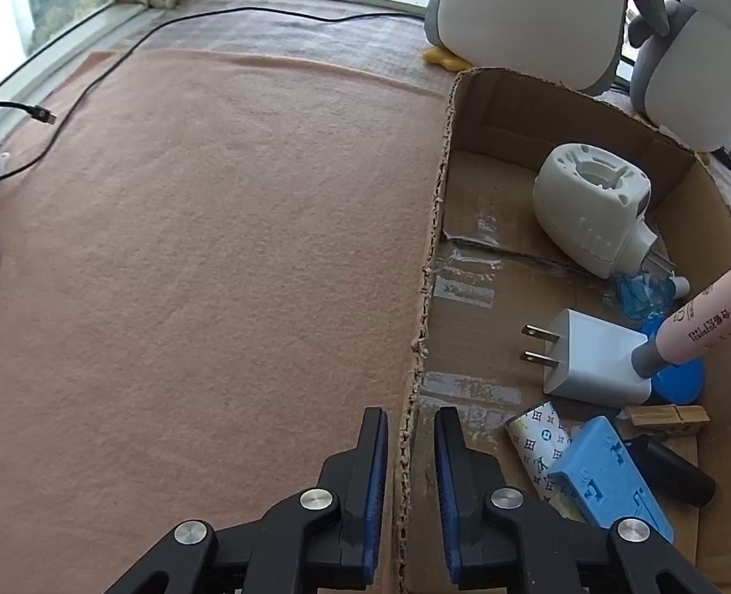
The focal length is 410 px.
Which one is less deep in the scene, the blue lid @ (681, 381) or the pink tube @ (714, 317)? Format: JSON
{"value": "pink tube"}
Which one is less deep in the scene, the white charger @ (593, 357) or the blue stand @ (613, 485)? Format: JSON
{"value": "blue stand"}
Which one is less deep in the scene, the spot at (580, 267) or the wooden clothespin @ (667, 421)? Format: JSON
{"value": "wooden clothespin @ (667, 421)"}
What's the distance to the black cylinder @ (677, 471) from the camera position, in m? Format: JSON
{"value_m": 0.130}
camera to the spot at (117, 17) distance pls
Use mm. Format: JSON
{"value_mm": 337}
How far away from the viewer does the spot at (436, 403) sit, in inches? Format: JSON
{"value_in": 6.3}
